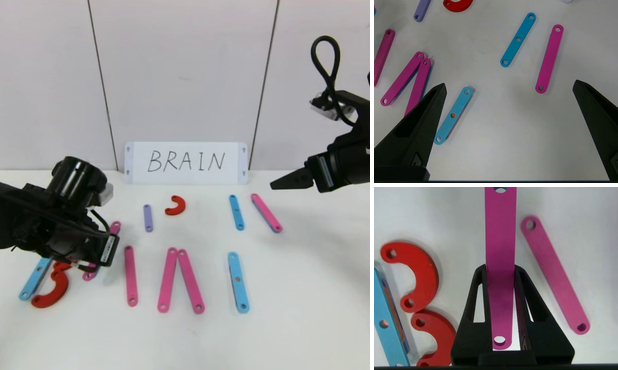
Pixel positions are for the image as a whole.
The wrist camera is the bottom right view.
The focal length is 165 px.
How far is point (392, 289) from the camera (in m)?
0.168
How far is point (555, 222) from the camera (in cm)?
15.2
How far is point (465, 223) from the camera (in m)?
0.155
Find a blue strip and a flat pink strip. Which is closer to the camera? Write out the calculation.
Blue strip: pixel (382, 316), depth ≈ 16.1 cm
Flat pink strip: pixel (501, 237), depth ≈ 11.4 cm
Depths: 11.4 < 16.1
Closer to the camera: flat pink strip
